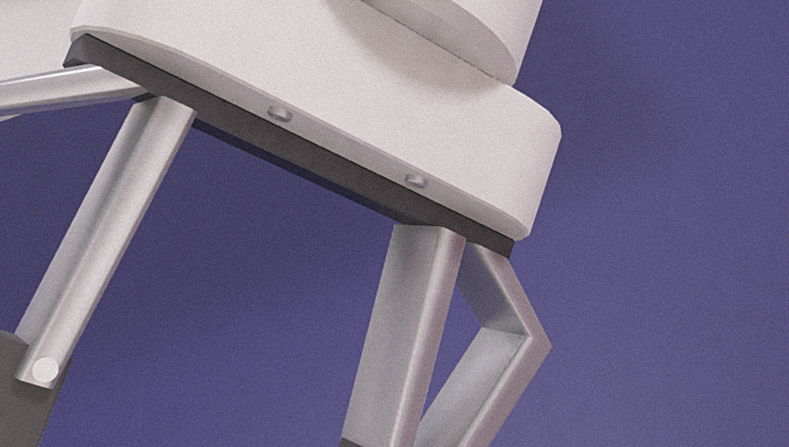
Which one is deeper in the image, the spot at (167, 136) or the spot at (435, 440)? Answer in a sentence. In this photo, of the spot at (435, 440) and the spot at (167, 136), the more distant one is the spot at (435, 440).
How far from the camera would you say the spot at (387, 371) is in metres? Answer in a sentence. The spot at (387, 371) appears at a camera distance of 0.214 m.
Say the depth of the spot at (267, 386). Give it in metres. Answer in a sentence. The spot at (267, 386) lies at roughly 1.301 m from the camera.
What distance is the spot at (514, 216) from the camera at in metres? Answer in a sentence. The camera sees the spot at (514, 216) at a depth of 0.209 m.
